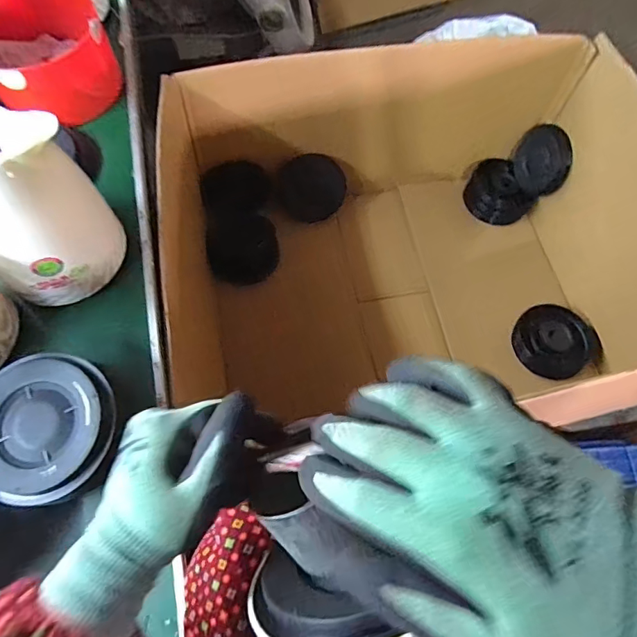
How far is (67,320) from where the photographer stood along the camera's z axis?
0.59 meters

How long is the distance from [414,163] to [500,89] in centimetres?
24.2

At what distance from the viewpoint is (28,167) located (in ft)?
1.48

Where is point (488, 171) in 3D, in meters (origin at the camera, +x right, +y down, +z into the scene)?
(0.415, -0.357, 1.173)

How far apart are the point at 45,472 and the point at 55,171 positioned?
0.30m

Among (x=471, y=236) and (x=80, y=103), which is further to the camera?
(x=471, y=236)

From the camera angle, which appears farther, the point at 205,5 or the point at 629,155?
the point at 205,5

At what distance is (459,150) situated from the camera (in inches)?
45.82

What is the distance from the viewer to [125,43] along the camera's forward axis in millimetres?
792

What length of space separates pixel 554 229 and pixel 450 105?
14.81 inches

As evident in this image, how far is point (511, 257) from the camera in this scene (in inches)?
45.71

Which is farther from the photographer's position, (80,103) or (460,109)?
(460,109)

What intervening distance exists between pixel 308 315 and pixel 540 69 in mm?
720

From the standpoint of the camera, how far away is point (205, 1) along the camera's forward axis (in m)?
1.18

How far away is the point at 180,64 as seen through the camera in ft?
4.17

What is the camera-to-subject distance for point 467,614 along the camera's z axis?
0.596 feet

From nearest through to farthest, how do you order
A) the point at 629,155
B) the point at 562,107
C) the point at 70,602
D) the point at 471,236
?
the point at 70,602
the point at 629,155
the point at 562,107
the point at 471,236

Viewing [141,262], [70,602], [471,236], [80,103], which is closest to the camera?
[70,602]

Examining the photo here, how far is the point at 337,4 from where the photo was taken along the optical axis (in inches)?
67.45

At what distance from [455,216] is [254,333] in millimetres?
573

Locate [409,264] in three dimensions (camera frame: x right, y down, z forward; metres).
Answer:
(0.207, -0.122, 1.093)

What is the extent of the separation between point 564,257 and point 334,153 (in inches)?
22.71

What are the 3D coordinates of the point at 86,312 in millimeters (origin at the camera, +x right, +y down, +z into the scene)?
(-291, -7, 603)
